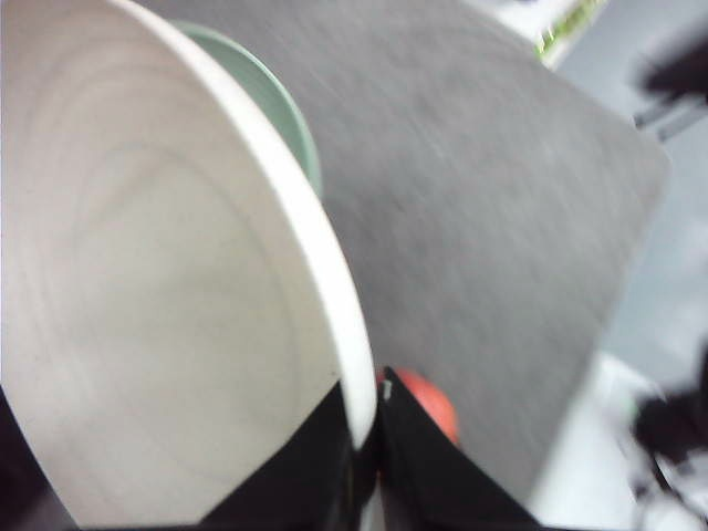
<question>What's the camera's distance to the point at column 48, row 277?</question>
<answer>About 7.7 inches</answer>
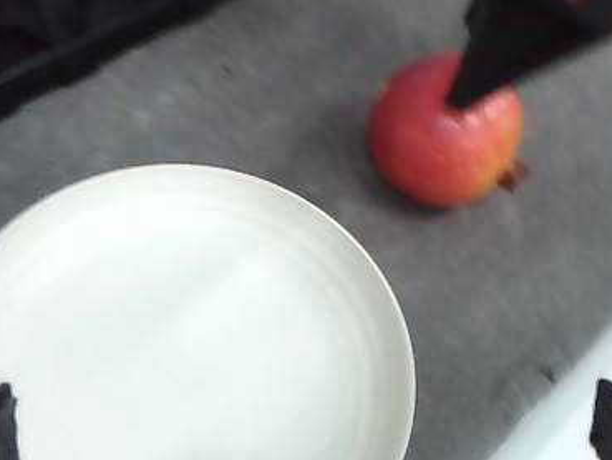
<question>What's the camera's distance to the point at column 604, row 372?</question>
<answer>About 15.5 inches</answer>
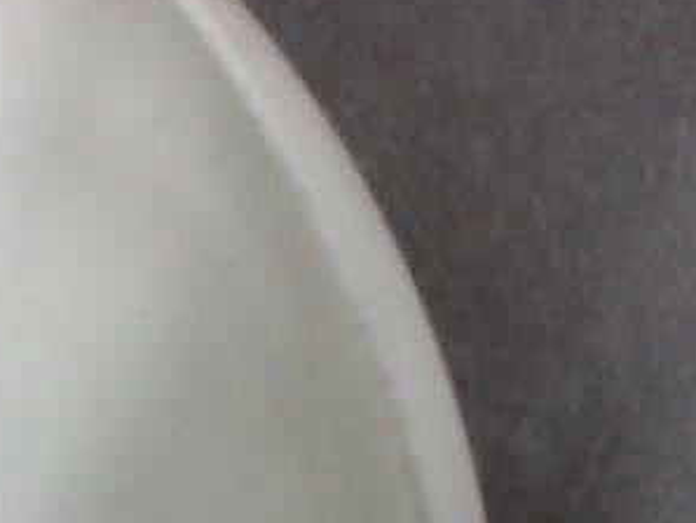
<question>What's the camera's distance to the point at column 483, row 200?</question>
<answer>About 7.1 inches</answer>
